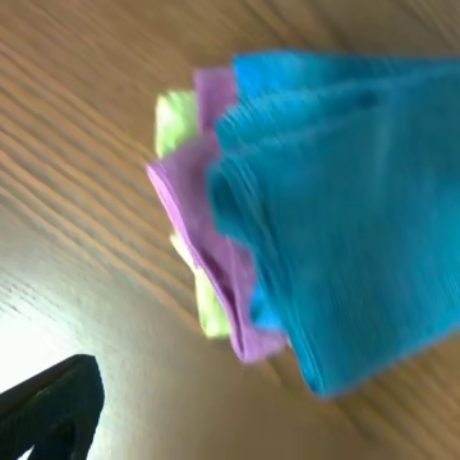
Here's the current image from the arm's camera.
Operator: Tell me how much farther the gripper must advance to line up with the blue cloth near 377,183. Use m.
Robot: 0.092
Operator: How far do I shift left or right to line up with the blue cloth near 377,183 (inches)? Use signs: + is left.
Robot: -1.5
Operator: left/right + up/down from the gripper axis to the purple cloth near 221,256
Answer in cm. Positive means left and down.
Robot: +3.0, +2.3
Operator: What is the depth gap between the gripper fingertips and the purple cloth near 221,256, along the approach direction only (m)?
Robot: 0.097
